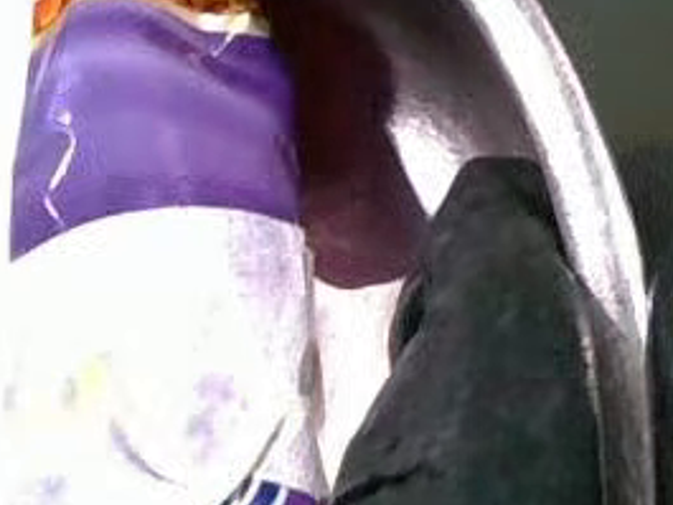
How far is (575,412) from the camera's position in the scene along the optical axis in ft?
0.201

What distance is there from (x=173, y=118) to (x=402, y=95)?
3.3cm

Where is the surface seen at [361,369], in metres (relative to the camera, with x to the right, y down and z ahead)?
(0.003, 0.014, 0.128)

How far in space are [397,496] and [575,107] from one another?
3.9 centimetres

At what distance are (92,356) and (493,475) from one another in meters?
0.060

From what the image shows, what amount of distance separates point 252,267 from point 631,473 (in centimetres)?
5.1

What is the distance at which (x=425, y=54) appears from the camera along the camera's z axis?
131mm

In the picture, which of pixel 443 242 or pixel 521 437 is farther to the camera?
pixel 443 242

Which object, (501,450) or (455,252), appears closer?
(501,450)

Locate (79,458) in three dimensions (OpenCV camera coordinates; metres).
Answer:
(-0.024, 0.019, 0.105)

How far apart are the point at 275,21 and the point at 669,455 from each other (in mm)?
97

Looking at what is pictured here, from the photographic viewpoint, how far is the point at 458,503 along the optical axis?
0.189 feet

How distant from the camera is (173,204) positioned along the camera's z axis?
0.113 meters

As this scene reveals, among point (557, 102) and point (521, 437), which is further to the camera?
point (557, 102)

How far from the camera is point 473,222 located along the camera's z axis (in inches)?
3.48

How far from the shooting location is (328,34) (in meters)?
0.141

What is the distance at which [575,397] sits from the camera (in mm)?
62

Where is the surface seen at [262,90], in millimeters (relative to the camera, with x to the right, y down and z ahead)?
(-9, -19, 125)

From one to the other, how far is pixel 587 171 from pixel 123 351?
5.1 centimetres

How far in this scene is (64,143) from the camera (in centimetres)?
12.1

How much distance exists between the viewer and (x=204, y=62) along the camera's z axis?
0.124 m
